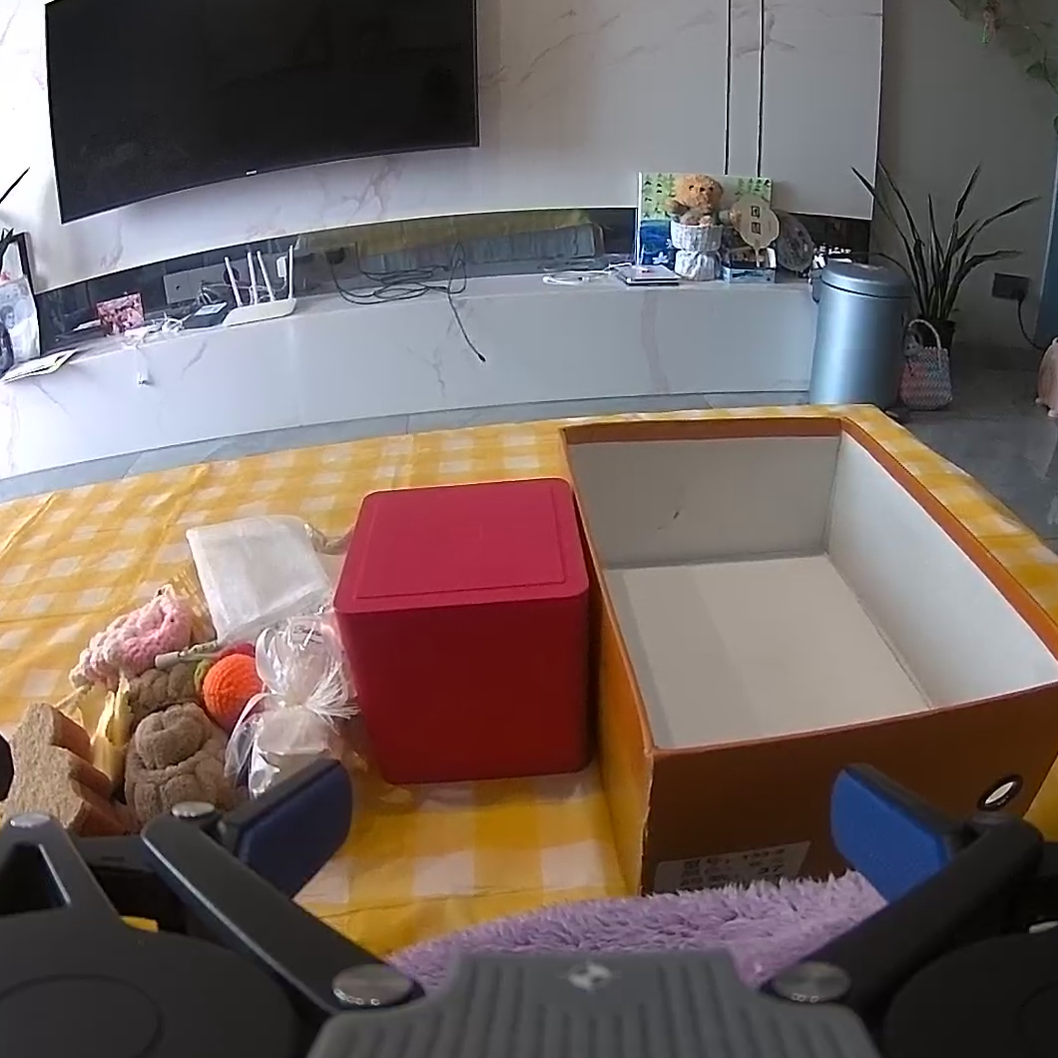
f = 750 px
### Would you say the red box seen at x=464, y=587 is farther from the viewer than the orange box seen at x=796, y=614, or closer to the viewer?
closer

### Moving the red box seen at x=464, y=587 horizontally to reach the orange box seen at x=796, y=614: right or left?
right

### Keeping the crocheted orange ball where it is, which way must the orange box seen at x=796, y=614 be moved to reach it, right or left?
left

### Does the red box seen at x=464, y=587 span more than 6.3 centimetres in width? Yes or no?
yes

